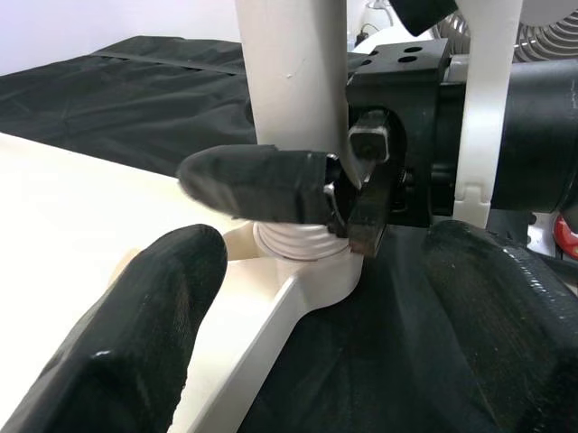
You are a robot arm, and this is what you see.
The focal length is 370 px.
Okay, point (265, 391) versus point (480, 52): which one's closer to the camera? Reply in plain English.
point (480, 52)
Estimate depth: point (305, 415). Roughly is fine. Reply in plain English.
I'd say 6 inches.
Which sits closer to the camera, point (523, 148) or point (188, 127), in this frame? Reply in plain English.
It's point (523, 148).
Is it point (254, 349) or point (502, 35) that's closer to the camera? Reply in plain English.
Point (502, 35), it seems.
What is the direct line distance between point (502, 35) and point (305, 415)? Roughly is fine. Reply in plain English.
Estimated: 6 inches.
